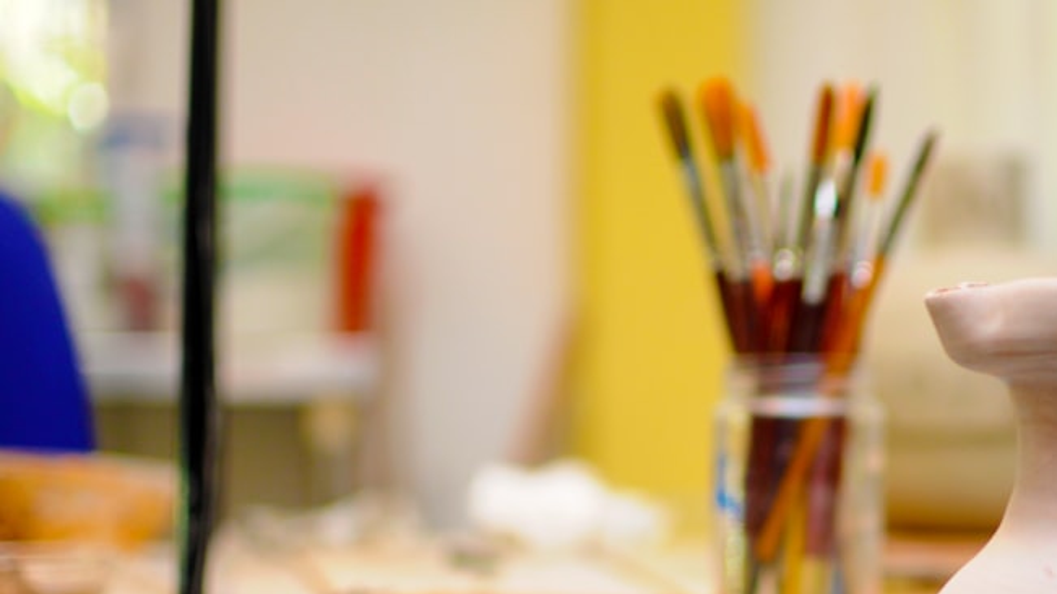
The true width of the paintbrush @ (840, 361) is 0.010 m.
From one end to the other, the paintbrush @ (840, 361) is roughly 0.203 m.
The paintbrush @ (840, 361) lies at roughly 1.195 m from the camera.
